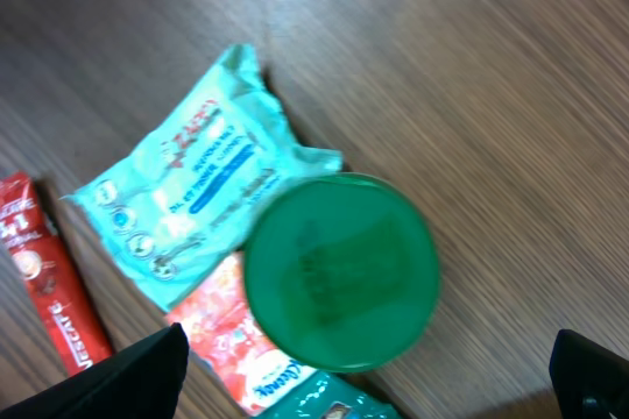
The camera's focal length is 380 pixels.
**If I tell you to grab whichever is farther left in the image, which do you take, the small red-and-white packet at pixel 32,242 or the teal wipes pack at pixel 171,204?**
The small red-and-white packet

**Which way should a wrist camera swing, right or left, to re-center its view from the teal wipes pack to the small red-and-white packet at pixel 32,242?**
Left

